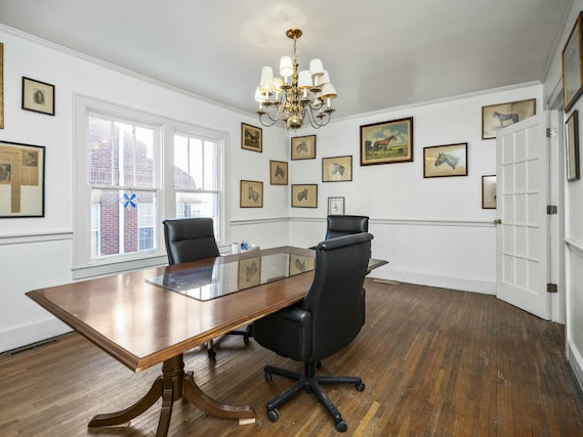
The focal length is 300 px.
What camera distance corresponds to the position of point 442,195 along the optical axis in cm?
418

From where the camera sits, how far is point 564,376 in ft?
6.74

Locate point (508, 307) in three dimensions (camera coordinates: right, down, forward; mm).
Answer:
(2384, 980, 3386)

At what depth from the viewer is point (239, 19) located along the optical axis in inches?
88.2

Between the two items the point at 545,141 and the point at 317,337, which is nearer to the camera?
the point at 317,337

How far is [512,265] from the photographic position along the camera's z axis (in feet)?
11.3

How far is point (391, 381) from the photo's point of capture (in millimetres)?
2006

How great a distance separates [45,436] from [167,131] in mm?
2928

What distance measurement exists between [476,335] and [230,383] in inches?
85.4

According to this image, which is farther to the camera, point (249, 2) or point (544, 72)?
point (544, 72)

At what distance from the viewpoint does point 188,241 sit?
256cm

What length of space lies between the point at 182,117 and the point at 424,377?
3584 millimetres

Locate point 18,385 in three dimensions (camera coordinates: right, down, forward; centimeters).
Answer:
(-177, 108, 190)

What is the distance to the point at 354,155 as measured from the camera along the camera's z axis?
4837 mm

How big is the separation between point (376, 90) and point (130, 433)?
154 inches

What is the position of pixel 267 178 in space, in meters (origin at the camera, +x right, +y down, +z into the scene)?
(-0.40, -0.67, 5.01)

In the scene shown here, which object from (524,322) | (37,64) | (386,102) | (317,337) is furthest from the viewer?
(386,102)

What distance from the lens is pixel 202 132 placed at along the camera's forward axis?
390 cm

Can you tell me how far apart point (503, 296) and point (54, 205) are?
15.7ft

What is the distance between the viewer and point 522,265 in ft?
10.9

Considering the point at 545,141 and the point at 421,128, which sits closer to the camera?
the point at 545,141

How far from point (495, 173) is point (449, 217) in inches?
29.5

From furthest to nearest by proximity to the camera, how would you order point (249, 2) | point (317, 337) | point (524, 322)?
point (524, 322), point (249, 2), point (317, 337)
